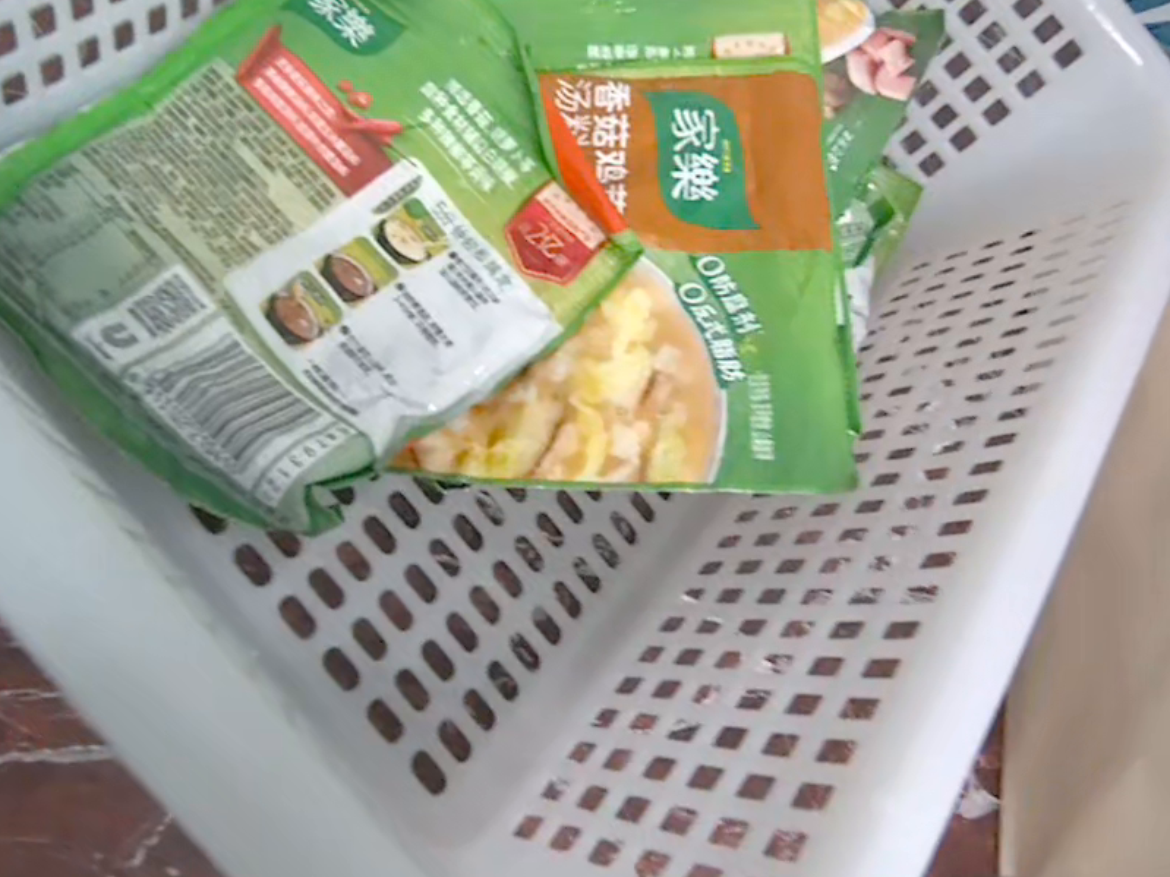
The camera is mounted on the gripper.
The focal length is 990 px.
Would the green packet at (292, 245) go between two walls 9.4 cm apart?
no
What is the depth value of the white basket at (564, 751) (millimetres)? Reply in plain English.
The z-distance from the camera to the white basket at (564, 751) is 242 mm.
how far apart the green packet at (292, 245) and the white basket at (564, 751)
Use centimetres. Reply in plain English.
The distance separating the green packet at (292, 245) and the white basket at (564, 751) is roughly 14 cm.
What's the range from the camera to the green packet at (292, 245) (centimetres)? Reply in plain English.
The green packet at (292, 245) appears at a camera distance of 25 cm.
